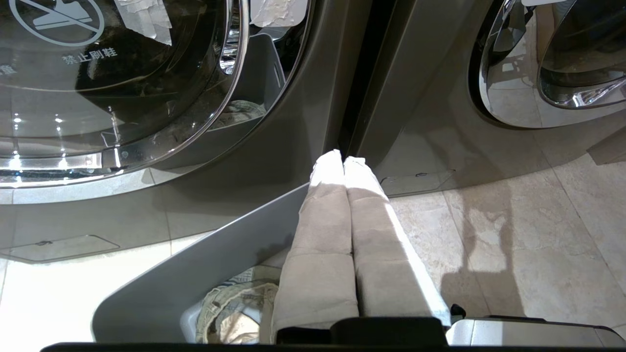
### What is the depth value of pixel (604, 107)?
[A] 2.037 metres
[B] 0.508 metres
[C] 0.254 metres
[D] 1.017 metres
[B]

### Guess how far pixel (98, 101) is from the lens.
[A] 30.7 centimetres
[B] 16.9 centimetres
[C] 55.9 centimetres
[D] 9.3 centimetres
[A]

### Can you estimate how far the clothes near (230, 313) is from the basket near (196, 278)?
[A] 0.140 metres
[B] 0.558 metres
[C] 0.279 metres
[A]

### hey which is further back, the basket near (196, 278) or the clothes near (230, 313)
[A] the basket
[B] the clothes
[B]

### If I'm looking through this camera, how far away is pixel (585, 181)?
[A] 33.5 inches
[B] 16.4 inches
[A]

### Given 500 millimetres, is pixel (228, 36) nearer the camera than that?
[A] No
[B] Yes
[B]

